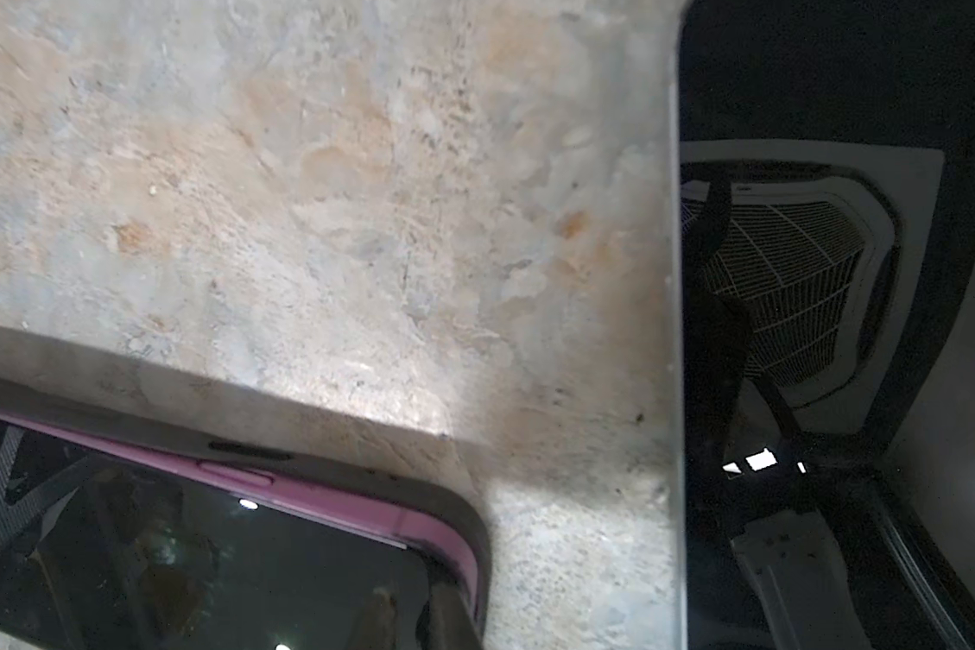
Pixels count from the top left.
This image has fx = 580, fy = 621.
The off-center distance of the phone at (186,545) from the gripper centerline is 1.9 inches left.
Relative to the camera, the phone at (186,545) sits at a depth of 5.2 inches.
